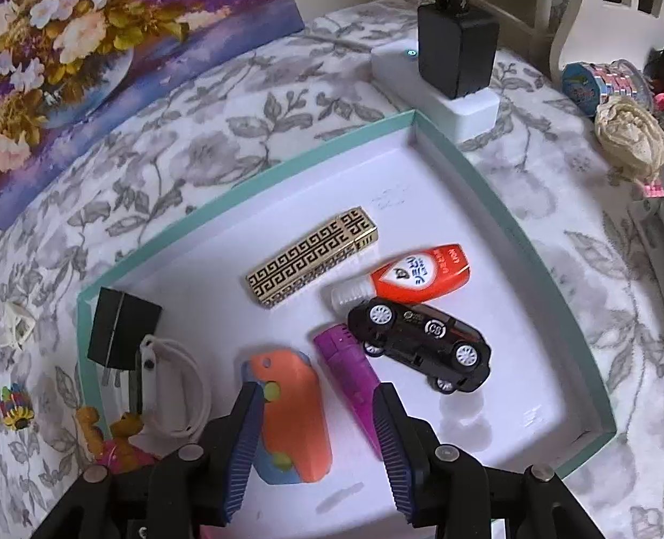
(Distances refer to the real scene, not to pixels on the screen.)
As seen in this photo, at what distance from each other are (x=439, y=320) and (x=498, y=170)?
0.133 metres

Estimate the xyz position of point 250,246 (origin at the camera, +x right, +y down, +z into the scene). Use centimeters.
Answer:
(-5.5, -1.6, 21.8)

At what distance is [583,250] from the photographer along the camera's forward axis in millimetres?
173

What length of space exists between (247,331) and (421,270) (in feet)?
0.357

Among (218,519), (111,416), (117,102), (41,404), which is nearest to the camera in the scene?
(218,519)

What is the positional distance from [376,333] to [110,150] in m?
0.388

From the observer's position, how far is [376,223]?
20.6 cm

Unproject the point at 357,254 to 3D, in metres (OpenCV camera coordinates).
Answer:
(0.015, -0.009, 0.200)

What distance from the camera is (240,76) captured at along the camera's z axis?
316 millimetres

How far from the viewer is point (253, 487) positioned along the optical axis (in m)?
0.156

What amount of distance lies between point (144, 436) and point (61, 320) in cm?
16.6

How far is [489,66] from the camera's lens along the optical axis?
0.596 ft

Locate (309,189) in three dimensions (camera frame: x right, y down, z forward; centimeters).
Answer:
(-1.5, -5.6, 22.6)

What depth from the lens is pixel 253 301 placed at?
20.2cm

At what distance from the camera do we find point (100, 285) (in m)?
0.211

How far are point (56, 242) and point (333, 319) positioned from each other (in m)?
0.326

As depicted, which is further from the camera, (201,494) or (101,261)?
(101,261)

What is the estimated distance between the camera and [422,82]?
21.8 centimetres

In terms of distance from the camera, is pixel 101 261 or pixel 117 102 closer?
pixel 101 261

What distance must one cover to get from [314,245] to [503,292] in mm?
114

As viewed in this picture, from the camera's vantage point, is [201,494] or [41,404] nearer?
[201,494]

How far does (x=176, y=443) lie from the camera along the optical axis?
0.173m

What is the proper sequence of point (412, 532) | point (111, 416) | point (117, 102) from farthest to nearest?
point (117, 102) > point (111, 416) > point (412, 532)
